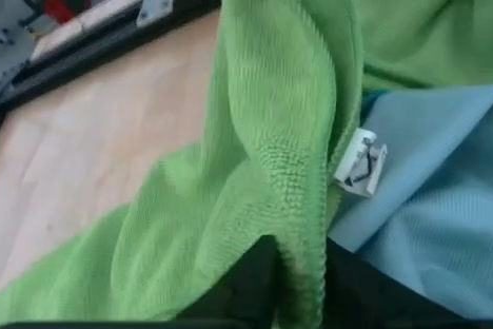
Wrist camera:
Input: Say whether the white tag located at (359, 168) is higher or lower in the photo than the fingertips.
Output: higher
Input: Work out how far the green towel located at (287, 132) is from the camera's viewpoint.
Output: 0.111 metres
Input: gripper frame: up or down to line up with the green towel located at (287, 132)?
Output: up
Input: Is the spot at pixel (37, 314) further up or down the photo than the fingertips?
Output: down
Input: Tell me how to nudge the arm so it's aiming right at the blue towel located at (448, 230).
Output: right by 0.056 metres, up by 0.002 metres
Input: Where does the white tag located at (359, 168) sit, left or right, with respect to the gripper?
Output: right
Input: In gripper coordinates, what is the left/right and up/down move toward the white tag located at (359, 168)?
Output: right by 0.023 metres, up by 0.023 metres
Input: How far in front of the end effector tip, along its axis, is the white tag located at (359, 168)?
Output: 0.018 metres
